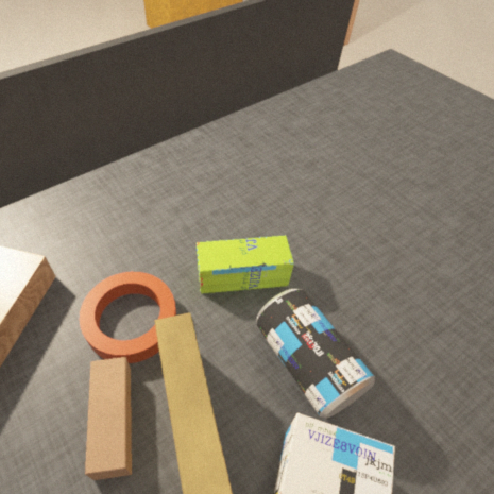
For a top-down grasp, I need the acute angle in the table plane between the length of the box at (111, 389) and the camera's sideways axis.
79 degrees
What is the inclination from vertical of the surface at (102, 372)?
90 degrees
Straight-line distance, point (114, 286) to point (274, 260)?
195 mm
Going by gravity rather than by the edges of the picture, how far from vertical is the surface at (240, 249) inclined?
90 degrees
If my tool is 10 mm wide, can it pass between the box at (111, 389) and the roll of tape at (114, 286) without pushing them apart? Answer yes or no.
no
